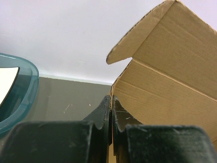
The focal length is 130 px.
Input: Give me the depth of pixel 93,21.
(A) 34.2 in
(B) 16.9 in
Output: (B)
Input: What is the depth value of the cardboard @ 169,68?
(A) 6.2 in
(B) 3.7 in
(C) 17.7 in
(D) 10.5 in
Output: (A)
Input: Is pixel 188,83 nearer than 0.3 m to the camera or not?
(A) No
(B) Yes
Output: (B)
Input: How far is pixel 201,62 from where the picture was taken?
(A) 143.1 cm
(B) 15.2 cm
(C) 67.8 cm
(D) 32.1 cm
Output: (B)
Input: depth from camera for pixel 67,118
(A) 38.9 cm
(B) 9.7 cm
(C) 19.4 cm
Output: (A)
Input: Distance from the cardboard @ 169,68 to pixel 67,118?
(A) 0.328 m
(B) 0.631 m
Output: (A)
